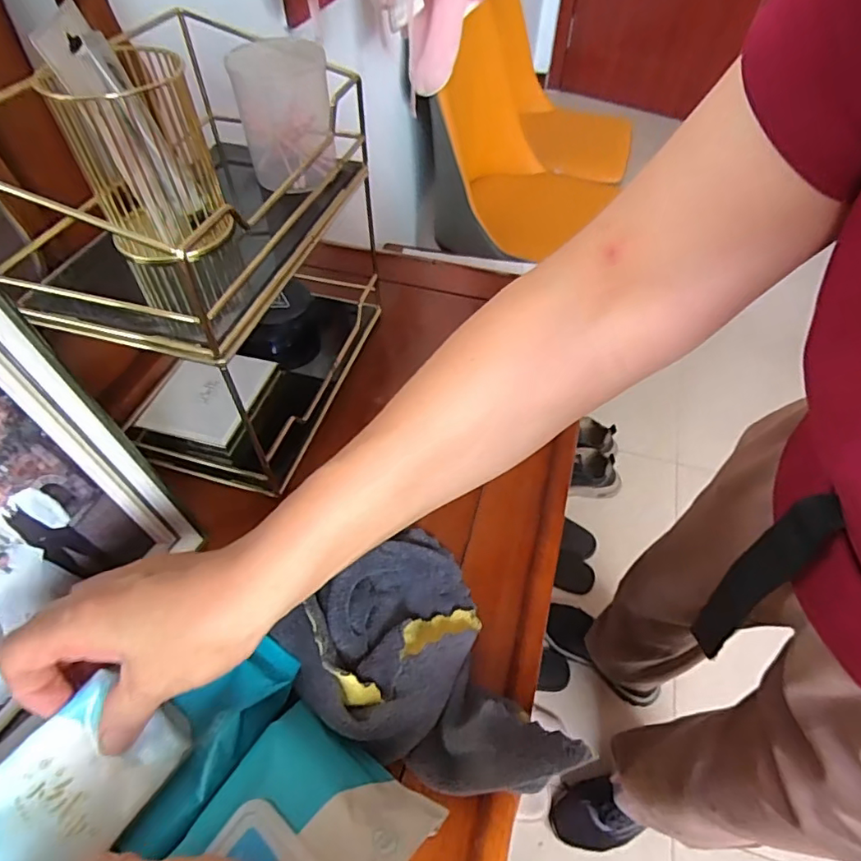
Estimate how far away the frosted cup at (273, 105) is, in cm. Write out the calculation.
Endpoints: (271, 38), (298, 193)
Physical span ≈ 11.9 cm
Apparent span = sqrt((298 - 271)^2 + (193 - 38)^2) = 157 px
Focal length ≈ 540 px
Depth = focal length * physical span / apparent span = 540 * 11.9 / 157 = 40.9 cm
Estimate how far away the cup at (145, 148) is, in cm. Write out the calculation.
Endpoints: (117, 42), (193, 254)
Physical span ≈ 14.0 cm
Apparent span = sqrt((193 - 117)^2 + (254 - 42)^2) = 225 px
Depth = focal length * physical span / apparent span = 540 * 14.0 / 225 = 33.6 cm
